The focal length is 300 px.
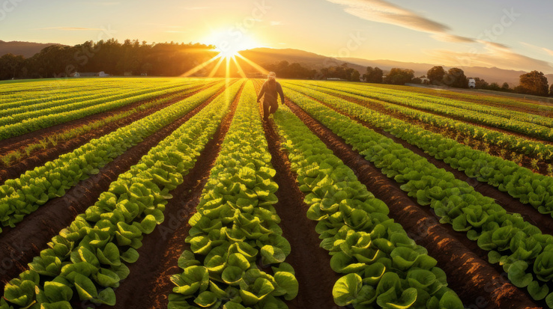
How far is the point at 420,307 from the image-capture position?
336cm

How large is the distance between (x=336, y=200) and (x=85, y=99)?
2964 centimetres

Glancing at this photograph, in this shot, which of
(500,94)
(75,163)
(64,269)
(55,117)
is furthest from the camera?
(500,94)

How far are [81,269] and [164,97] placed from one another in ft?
99.0

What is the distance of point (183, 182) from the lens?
823cm

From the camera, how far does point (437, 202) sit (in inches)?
235

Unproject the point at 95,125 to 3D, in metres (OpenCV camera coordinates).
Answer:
(-9.18, -1.48, 14.77)

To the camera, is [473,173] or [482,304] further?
[473,173]

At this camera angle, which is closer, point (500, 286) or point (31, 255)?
point (500, 286)

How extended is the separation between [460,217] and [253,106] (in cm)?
1756

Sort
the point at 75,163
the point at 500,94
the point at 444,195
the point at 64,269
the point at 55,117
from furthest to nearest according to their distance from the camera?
the point at 500,94 → the point at 55,117 → the point at 75,163 → the point at 444,195 → the point at 64,269

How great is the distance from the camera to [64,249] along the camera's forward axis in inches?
171

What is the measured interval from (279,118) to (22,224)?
1229 centimetres

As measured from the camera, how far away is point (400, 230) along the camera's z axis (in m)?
4.53

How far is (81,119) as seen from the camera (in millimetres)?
18415

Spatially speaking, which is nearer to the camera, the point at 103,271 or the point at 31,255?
the point at 103,271

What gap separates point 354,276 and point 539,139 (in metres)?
17.4

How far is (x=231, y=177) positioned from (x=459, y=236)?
15.0 ft

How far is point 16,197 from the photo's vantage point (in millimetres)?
5671

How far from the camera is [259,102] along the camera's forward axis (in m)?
20.8

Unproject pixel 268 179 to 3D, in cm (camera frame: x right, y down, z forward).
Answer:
(-19, 56, 678)

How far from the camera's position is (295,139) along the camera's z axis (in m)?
10.5

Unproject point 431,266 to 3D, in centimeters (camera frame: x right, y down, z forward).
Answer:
(193, 141, 376)
